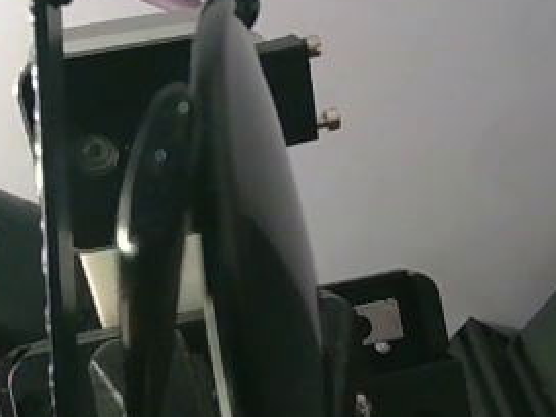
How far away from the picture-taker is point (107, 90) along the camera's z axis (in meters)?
0.159

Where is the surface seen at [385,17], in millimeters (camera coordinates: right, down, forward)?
(80, -143, 602)

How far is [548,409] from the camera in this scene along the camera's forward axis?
0.570 metres

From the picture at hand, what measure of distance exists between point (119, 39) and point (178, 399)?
0.072 m

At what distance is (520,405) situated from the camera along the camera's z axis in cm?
60.1

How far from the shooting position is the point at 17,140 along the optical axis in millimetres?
628

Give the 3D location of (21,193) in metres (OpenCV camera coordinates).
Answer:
(-0.209, -0.012, 0.647)

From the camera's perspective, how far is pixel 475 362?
0.673 meters

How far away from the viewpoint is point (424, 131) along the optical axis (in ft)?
2.106

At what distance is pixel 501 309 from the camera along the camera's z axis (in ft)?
2.340

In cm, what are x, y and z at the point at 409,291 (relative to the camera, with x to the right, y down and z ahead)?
(3.1, 1.9, 18.8)

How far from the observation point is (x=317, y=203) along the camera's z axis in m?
0.667

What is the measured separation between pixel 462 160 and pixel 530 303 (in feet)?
0.508

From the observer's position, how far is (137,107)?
0.528 ft
